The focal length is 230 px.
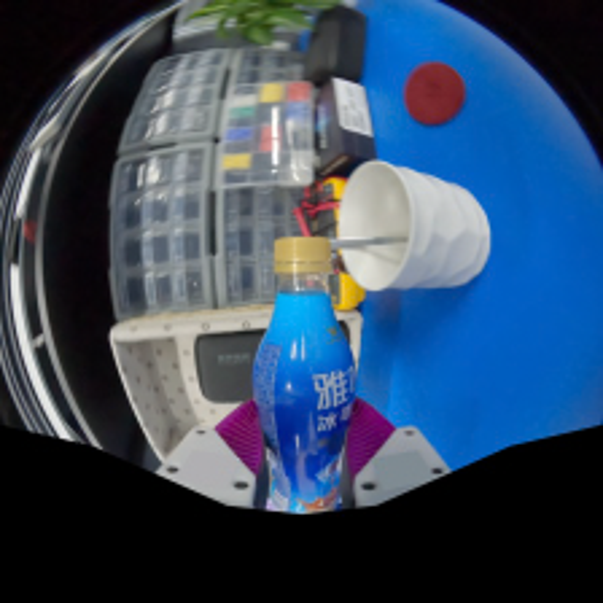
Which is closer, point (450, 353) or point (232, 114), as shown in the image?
point (450, 353)

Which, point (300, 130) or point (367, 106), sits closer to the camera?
point (367, 106)

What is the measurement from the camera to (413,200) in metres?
0.101

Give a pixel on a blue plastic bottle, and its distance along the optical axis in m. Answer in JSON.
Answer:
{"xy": [305, 383], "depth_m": 0.091}

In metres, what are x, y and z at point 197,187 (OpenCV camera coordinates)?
(-0.161, -0.173, 0.304)

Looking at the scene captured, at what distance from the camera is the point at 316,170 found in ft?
0.979

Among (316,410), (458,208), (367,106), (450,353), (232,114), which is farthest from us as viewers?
(232,114)

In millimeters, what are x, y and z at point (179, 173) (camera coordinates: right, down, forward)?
(-193, -197, 288)

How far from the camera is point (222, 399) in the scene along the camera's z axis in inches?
11.03

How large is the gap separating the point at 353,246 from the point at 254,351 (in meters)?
0.185

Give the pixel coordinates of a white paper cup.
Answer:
[410, 224]

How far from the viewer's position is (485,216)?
0.418 feet

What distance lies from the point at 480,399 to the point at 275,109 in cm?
43.0

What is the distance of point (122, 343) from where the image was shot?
9.47 inches

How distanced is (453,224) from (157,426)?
1.495 feet

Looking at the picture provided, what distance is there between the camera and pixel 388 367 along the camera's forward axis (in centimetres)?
26.8

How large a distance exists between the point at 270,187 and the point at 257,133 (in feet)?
0.312

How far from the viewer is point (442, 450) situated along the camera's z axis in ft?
0.562

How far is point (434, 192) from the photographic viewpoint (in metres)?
0.109
